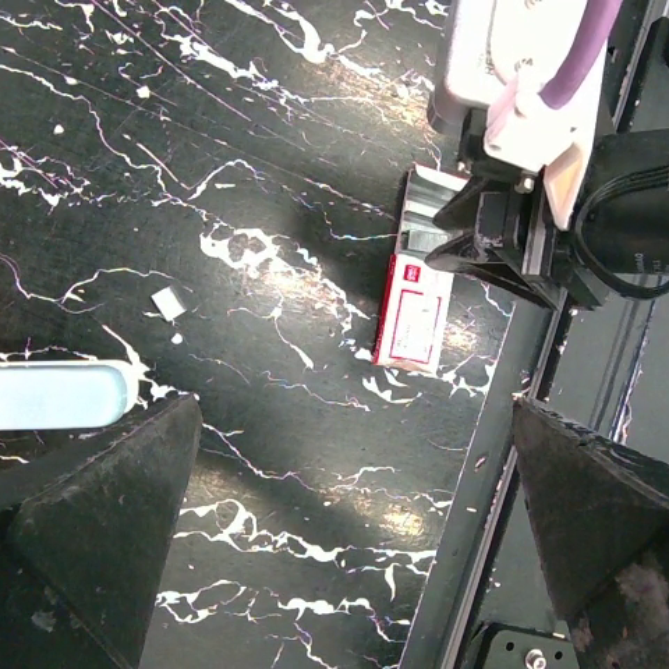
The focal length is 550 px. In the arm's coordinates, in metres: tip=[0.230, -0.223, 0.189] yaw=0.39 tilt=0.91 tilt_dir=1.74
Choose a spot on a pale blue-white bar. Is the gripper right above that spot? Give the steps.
Pale blue-white bar: at (24, 395)
Where the gripper would land: (274, 375)
Error right in the picture ≈ -0.118 m
Error up in the picture ≈ -0.006 m
Picture right, in the arm's axes = (cos(yaw), sin(yaw)) = (cos(0.39), sin(0.39)) = (0.925, 0.380)
Picture up, in the arm's axes = (-sin(yaw), cos(yaw)) = (-0.380, 0.925)
Move = error right × picture right + error up × picture up = -0.118 × (0.925, 0.380) + (-0.006) × (-0.380, 0.925) = (-0.107, -0.050) m
Goal = tip + move = (0.230, -0.223) + (-0.107, -0.050) = (0.123, -0.273) m
Distance to move = √((-0.107)² + (-0.050)²) = 0.118 m
Lined up (within 0.02 m)? 0.118 ≥ 0.02, so no
